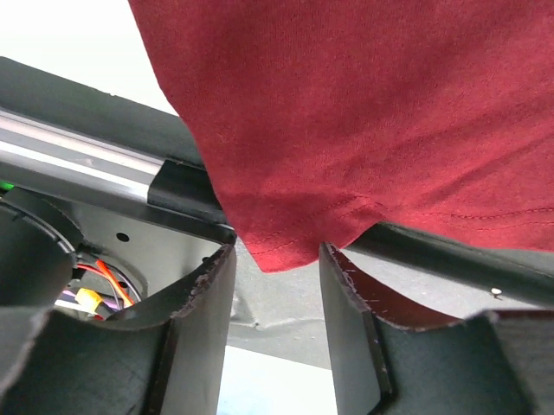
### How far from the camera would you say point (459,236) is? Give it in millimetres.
From the viewpoint of this photo, point (459,236) is 146 millimetres away.

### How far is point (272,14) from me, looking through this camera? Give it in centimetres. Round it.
The estimated depth of point (272,14) from the camera is 9 centimetres.

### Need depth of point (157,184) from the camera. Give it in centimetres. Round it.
Point (157,184) is at a depth of 15 centimetres.

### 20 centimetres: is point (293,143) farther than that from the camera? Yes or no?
no

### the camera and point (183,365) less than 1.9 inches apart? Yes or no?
no

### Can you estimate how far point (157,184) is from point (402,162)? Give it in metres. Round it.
The distance of point (402,162) from point (157,184) is about 0.10 metres.

